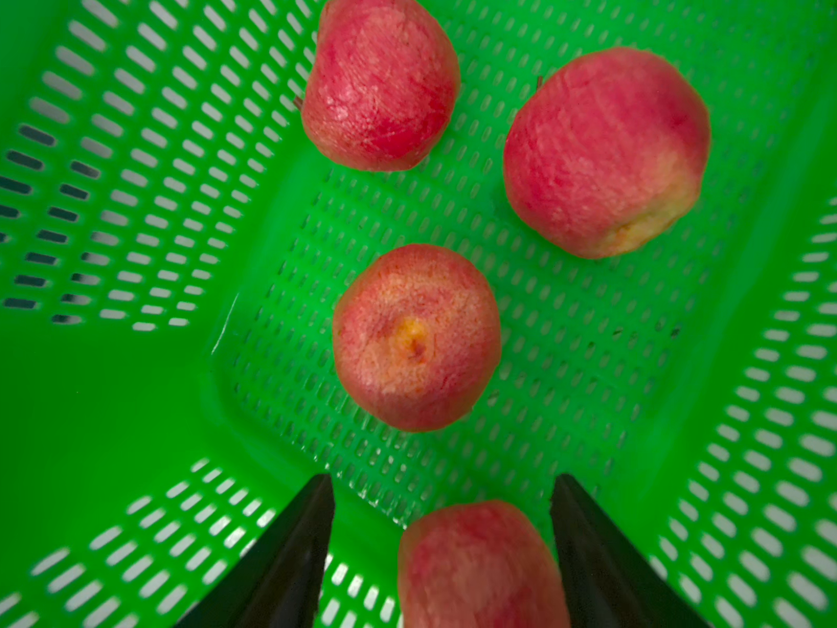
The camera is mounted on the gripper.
does the gripper's pointing line pass within 1.7 inches of the bare red apple located at (608, 145)
Answer in JSON.
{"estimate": false}
Would moving the gripper 3 inches in its pointing direction leave it still before the bare red apple located at (608, 145)? Answer in JSON.
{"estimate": false}
